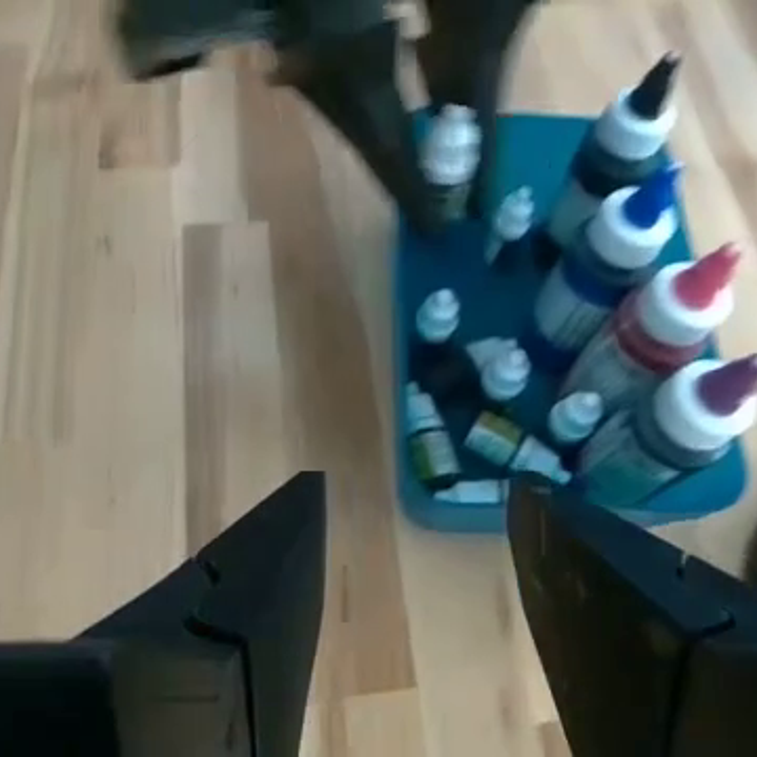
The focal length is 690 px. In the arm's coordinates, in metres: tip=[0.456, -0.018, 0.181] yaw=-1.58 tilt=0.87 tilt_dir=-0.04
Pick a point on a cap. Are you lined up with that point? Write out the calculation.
Cap: at (440, 312)
Spot straight below the gripper: (369, 655)
Error right in the picture ≈ 0.028 m
Error up in the picture ≈ 0.131 m
Picture right, in the arm's axes = (cos(yaw), sin(yaw)) = (cos(-1.58), sin(-1.58)) = (-0.009, -1.000)
Picture up, in the arm's axes = (-sin(yaw), cos(yaw)) = (1.000, -0.009)
Move = error right × picture right + error up × picture up = 0.028 × (-0.009, -1.000) + 0.131 × (1.000, -0.009) = (0.131, -0.029) m
Target = tip + move = (0.456, -0.018) + (0.131, -0.029) = (0.587, -0.047) m
Distance to move = √(0.131² + (-0.029)²) = 0.134 m
Lined up (within 0.02 m)? 0.134 ≥ 0.02, so no
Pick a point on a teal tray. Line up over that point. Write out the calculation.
Teal tray: at (440, 261)
Spot straight below the gripper: (369, 655)
Error right in the picture ≈ 0.035 m
Error up in the picture ≈ 0.188 m
Picture right, in the arm's axes = (cos(yaw), sin(yaw)) = (cos(-1.58), sin(-1.58)) = (-0.009, -1.000)
Picture up, in the arm's axes = (-sin(yaw), cos(yaw)) = (1.000, -0.009)
Move = error right × picture right + error up × picture up = 0.035 × (-0.009, -1.000) + 0.188 × (1.000, -0.009) = (0.188, -0.037) m
Target = tip + move = (0.456, -0.018) + (0.188, -0.037) = (0.644, -0.055) m
Distance to move = √(0.188² + (-0.037)²) = 0.192 m
Already lined up (within 0.02 m)? 0.192 ≥ 0.02, so no
